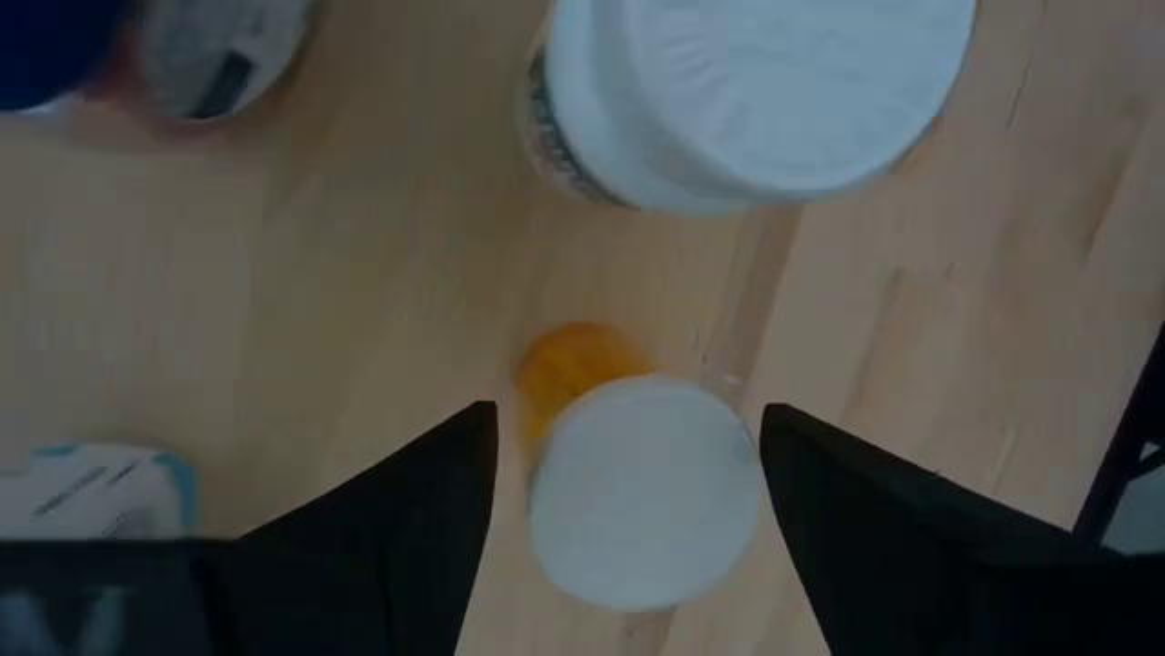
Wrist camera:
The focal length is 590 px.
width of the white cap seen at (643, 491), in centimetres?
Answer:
4.3
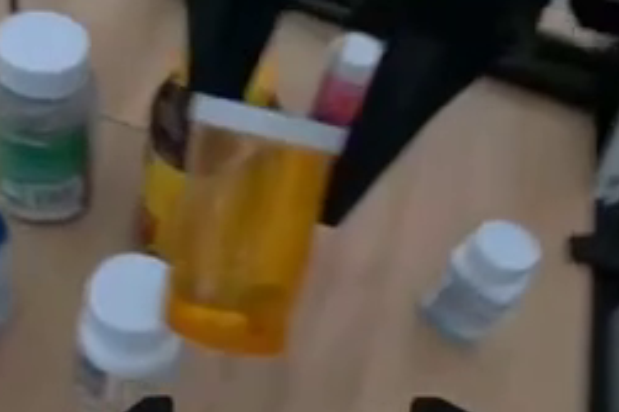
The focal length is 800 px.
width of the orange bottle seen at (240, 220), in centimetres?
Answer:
3.9
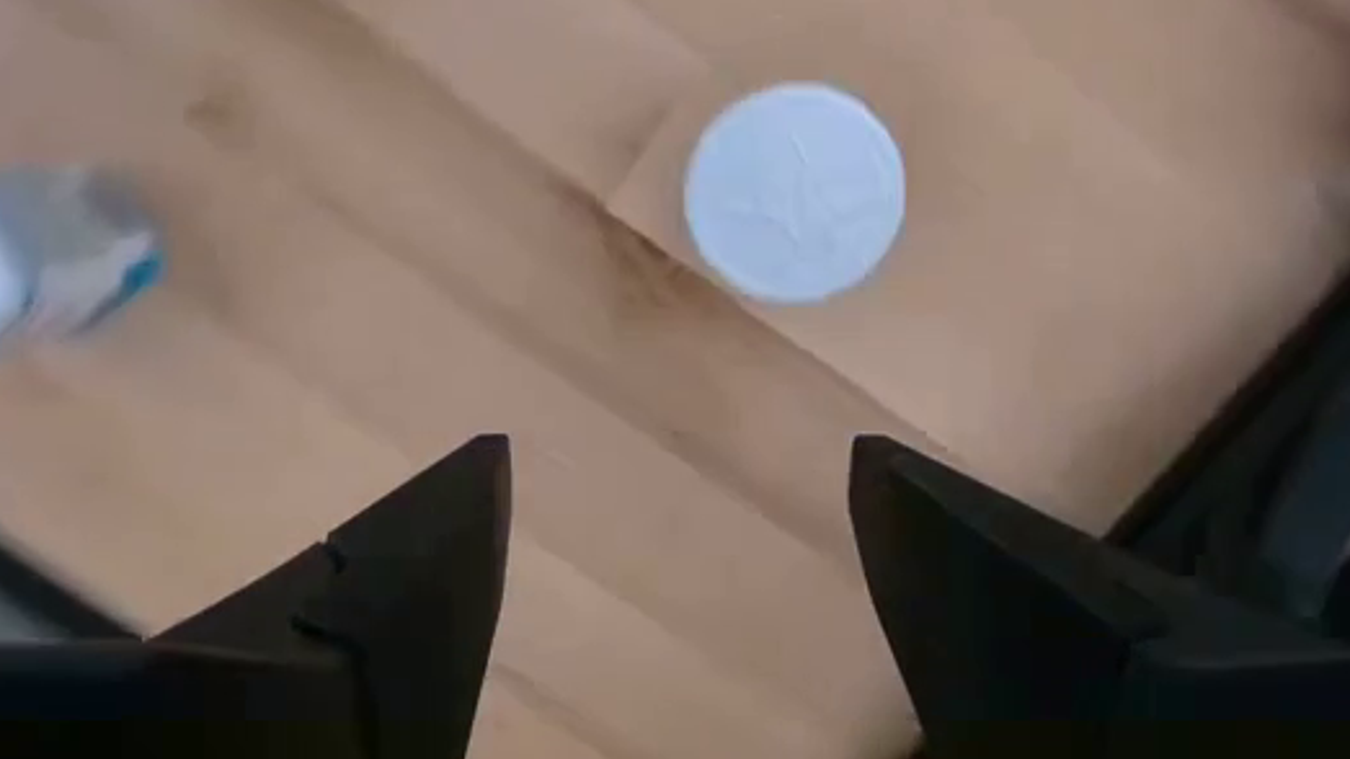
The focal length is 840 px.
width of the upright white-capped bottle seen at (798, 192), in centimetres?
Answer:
3.8
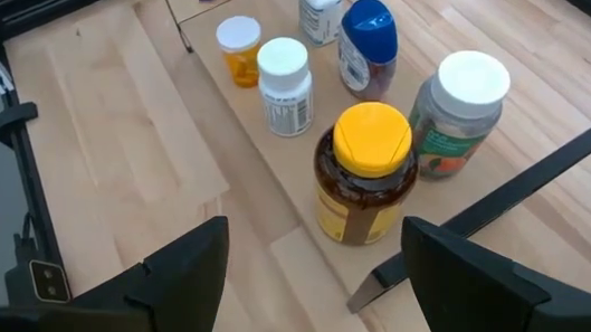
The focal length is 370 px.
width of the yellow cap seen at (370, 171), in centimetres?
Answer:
4.6
